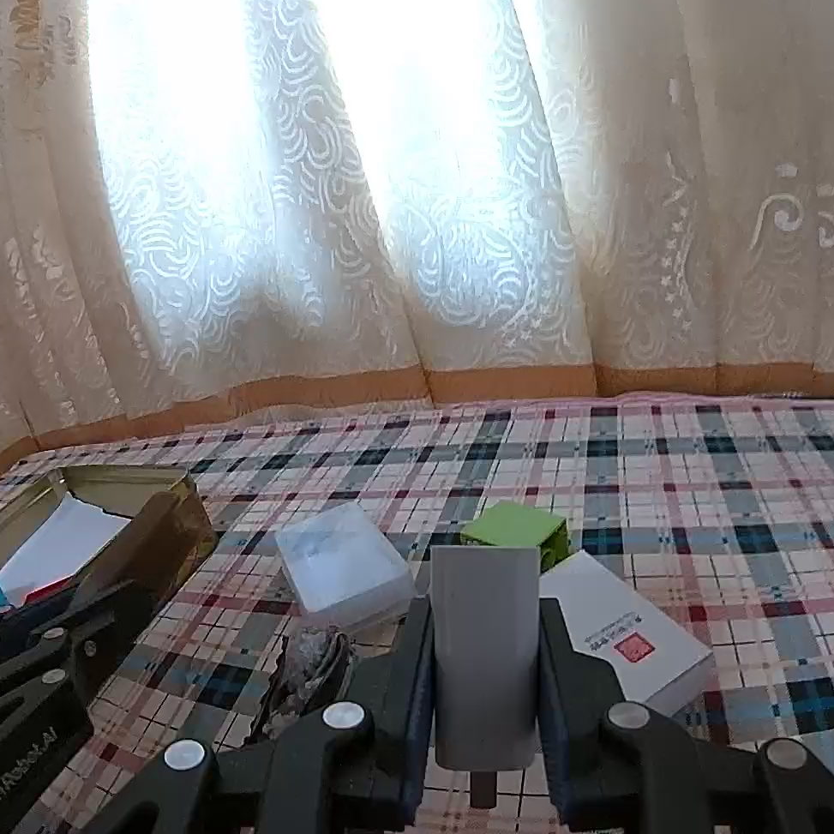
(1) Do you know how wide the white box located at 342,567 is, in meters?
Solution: I'd say 0.052 meters.
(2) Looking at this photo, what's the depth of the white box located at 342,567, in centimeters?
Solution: Looks like 23.7 centimeters.
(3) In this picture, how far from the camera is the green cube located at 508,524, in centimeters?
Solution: The depth is 24.0 centimeters.
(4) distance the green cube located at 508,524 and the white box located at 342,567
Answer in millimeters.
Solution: Around 80 millimeters, point to point.
